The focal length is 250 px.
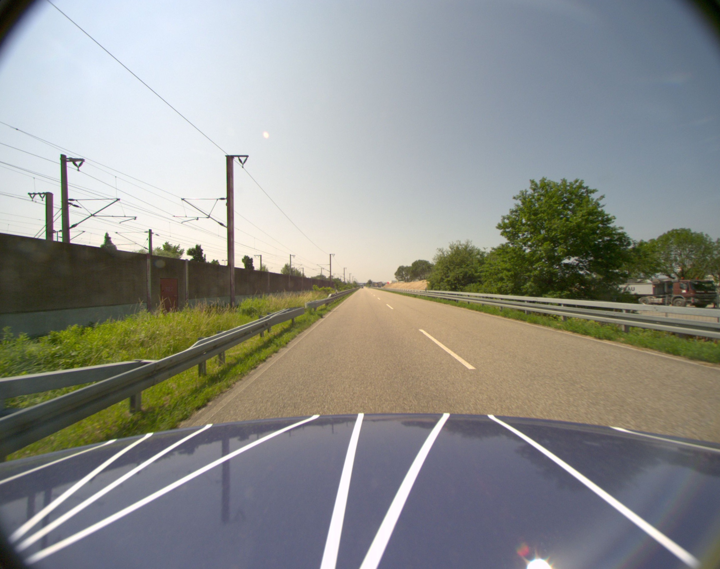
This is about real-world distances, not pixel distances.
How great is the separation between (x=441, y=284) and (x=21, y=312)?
27.4 meters

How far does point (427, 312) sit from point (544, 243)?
29.8 ft

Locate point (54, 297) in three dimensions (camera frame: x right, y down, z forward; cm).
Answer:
(-981, 31, 808)

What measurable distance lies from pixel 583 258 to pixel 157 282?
846 inches

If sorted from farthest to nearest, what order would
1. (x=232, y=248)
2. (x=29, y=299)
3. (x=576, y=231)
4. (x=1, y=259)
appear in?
(x=232, y=248) > (x=576, y=231) > (x=29, y=299) > (x=1, y=259)

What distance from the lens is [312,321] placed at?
11.5 meters

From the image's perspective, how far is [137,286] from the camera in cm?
1108

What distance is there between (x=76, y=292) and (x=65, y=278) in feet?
1.85

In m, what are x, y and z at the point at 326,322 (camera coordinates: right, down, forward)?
(-1.60, 1.63, 11.69)

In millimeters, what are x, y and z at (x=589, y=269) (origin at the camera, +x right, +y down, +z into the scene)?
(12209, -972, 13535)

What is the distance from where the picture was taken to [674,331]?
531cm

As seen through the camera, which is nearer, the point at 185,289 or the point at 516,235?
the point at 185,289

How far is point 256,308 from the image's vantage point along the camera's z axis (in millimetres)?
15866

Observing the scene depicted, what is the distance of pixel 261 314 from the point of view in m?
15.3

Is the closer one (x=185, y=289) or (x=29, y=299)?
(x=29, y=299)

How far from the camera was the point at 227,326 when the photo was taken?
985cm

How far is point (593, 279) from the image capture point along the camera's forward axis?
47.1ft

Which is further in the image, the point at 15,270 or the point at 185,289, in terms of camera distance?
the point at 185,289

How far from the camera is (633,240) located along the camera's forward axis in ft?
42.1

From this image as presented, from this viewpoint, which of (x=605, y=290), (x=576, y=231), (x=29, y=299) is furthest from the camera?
(x=605, y=290)

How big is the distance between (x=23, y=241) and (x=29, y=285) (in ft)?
4.16

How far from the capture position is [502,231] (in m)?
16.4

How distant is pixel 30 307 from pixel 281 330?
7225 mm
